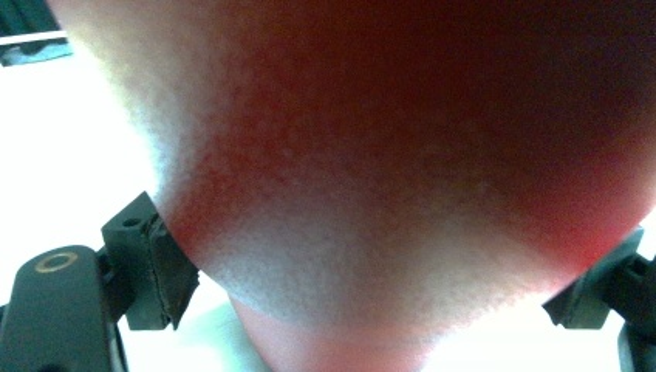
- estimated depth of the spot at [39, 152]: 19.6 centimeters.
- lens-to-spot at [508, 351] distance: 12.2 centimeters.
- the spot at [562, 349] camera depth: 13.1 centimeters.
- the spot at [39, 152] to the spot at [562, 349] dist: 28.2 centimeters.
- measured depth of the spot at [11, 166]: 18.5 centimeters.
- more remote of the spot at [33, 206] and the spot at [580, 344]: The spot at [33, 206].
